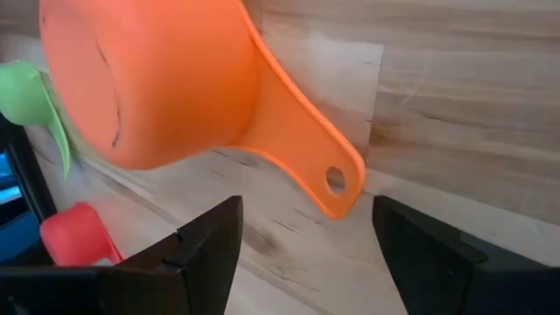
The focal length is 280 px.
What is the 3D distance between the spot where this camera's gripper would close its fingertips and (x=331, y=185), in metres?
0.015

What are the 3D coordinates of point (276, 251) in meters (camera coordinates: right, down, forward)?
(-0.005, 0.052, 0.158)

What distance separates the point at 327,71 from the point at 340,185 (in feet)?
0.148

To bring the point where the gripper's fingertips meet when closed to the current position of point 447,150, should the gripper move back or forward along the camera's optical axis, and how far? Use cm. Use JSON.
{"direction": "back", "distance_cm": 1.9}

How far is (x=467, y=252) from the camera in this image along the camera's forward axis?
63 millimetres

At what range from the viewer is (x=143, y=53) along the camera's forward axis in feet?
0.272

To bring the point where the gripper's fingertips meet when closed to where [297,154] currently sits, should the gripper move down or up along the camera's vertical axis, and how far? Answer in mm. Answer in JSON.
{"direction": "up", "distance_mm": 20}

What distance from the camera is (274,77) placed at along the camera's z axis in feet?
0.370

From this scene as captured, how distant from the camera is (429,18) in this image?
0.267 feet

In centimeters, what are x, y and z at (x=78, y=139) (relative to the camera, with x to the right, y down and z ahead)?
(-20.7, -1.9, 28.0)

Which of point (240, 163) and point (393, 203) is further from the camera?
point (240, 163)

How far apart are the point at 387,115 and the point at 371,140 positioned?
0.011 m

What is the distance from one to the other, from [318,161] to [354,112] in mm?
25

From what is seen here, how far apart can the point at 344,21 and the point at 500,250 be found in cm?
8.0

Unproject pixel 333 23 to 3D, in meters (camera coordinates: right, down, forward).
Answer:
(0.017, -0.047, 0.097)

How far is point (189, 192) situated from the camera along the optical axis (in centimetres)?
19.0

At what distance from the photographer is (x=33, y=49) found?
0.875 ft

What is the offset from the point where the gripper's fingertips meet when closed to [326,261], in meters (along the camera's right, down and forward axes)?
(0.010, 0.032, 0.029)

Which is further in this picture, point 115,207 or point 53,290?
point 115,207

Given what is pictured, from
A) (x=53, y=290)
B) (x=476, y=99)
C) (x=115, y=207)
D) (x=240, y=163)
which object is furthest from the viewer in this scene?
(x=115, y=207)

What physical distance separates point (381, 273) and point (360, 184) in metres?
0.044

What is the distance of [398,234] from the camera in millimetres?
87

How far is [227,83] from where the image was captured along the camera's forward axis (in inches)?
4.11

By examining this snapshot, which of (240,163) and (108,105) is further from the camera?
(240,163)

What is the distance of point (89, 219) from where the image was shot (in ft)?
1.089

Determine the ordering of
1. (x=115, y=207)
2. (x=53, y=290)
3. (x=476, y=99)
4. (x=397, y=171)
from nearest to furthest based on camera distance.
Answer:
(x=53, y=290)
(x=476, y=99)
(x=397, y=171)
(x=115, y=207)

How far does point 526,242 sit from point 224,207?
0.308 feet
